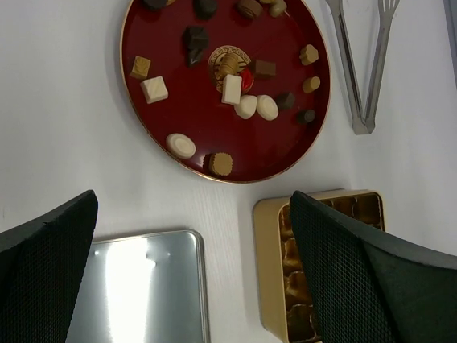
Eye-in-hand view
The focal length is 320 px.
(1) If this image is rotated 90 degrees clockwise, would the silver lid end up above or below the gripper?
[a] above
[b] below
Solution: [a] above
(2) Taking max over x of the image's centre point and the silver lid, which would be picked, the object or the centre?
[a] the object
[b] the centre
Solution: [b] the centre
